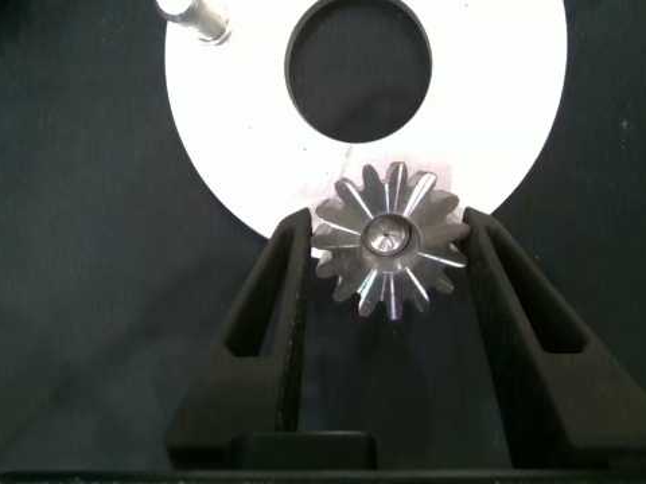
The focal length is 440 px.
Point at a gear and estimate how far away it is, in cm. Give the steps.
Location: (388, 233)
Opposite edges: (385, 303), (396, 163)
Apparent size = sqrt((396 - 385)^2 + (303 - 163)^2) = 140 px
Real size: about 3.8 cm
Depth = focal length * real size / apparent size = 440 * 3.8 / 140 = 11.9 cm
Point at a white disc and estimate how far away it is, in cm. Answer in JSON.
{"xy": [268, 163], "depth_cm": 16.3}
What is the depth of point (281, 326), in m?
0.081
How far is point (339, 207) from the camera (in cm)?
11.8
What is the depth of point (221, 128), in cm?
16.3
